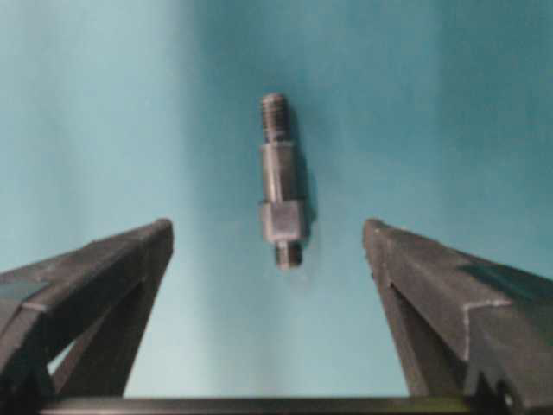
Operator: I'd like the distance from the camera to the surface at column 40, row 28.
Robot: 222 mm
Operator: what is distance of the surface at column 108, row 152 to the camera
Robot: 229 mm
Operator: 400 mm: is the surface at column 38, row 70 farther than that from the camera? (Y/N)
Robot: N
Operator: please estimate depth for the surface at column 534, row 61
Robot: 216 mm
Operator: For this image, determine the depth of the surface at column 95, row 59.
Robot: 223 mm
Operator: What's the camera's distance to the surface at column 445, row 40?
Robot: 215 mm
